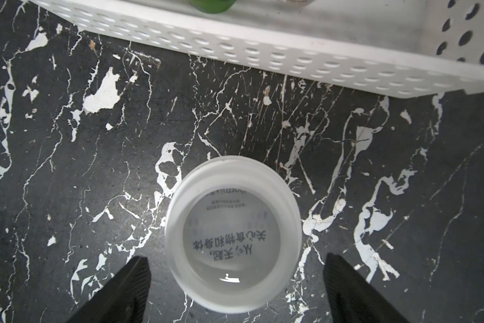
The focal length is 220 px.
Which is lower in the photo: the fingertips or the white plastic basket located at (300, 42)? The fingertips are lower in the photo.
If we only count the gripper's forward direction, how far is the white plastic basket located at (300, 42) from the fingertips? Estimated 41 mm.
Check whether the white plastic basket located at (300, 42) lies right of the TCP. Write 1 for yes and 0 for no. 1
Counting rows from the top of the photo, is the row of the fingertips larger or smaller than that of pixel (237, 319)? The row number is smaller for the fingertips.
